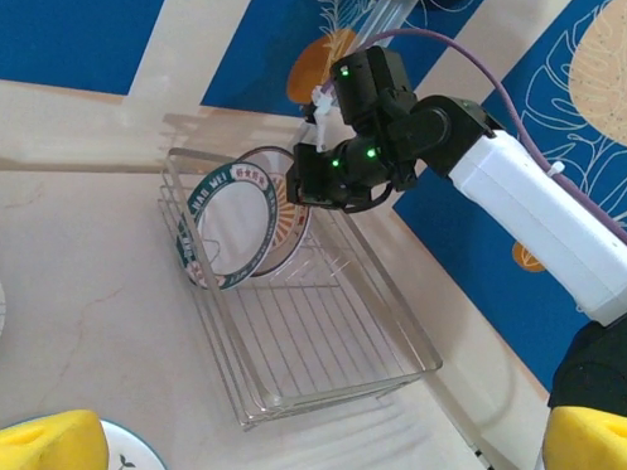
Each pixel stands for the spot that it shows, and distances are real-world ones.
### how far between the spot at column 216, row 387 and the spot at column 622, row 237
About 0.461 metres.

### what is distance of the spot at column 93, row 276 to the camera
About 0.617 metres.

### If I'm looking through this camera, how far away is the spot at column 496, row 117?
About 0.788 metres.

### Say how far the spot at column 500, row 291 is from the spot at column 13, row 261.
About 0.694 metres.

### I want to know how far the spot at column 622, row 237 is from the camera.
About 0.420 metres.

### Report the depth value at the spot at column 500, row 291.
About 0.802 metres.

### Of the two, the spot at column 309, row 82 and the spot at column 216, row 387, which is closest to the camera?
The spot at column 216, row 387.

